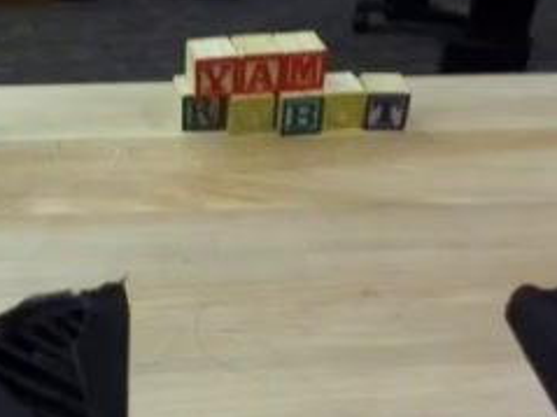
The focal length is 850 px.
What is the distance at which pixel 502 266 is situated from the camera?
1.642 feet

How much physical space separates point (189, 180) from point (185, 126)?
0.207 ft

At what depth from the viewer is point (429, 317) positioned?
1.502ft

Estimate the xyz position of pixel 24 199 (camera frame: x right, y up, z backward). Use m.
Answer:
(-0.159, 0.006, -0.517)

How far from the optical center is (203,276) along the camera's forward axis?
47.0cm

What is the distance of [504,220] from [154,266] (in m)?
0.214

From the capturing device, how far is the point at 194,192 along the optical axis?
0.540 metres

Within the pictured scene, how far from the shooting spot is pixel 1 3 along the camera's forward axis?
3.156 metres

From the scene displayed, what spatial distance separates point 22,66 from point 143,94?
224.1 centimetres

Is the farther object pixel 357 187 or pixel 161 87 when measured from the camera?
pixel 161 87

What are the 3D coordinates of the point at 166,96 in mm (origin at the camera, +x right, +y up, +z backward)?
(-86, 85, -644)

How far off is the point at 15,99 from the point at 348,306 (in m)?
0.321

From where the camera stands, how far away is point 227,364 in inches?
16.33

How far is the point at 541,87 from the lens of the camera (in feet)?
2.293

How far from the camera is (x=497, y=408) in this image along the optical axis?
0.408m

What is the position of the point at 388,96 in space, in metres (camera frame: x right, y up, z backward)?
(0.072, 0.077, -0.610)

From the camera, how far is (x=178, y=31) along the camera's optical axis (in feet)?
9.947

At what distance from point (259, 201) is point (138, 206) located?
0.076m
